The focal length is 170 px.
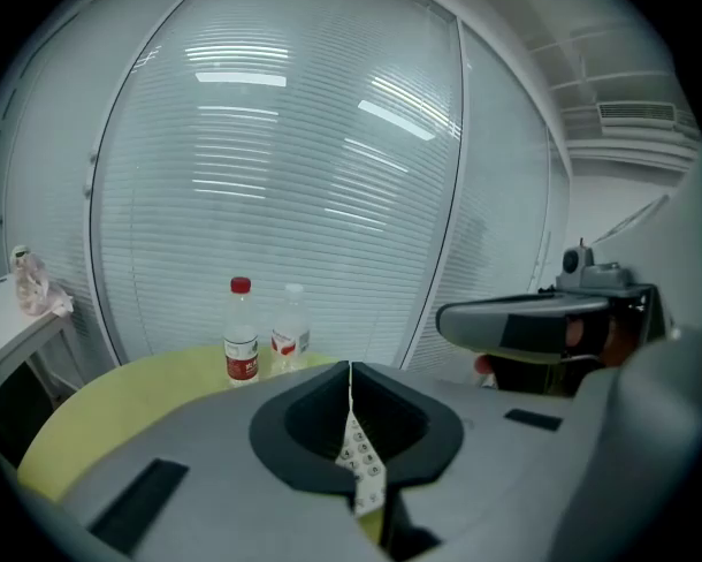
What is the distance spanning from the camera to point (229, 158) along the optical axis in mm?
301

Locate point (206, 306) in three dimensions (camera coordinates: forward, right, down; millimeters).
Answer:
(389, -393, 73)

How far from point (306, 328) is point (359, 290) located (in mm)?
260

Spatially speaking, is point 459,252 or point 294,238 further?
point 459,252

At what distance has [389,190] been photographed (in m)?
0.453

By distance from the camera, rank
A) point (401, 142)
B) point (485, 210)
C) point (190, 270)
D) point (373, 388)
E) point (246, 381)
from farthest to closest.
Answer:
point (485, 210) → point (401, 142) → point (190, 270) → point (246, 381) → point (373, 388)

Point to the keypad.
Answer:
(360, 455)

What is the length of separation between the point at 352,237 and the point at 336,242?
0.047m

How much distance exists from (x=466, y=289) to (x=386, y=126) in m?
0.690

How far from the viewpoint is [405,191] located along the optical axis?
468 millimetres

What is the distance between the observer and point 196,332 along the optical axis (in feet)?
1.299

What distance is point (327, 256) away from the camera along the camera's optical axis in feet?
1.512

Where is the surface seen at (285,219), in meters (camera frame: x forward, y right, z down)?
(0.395, -0.159, -0.151)

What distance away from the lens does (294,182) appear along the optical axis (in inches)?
14.65

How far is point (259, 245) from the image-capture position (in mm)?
394

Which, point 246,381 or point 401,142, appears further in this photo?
point 401,142

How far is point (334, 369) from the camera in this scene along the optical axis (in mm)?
99

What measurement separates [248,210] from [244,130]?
0.648ft
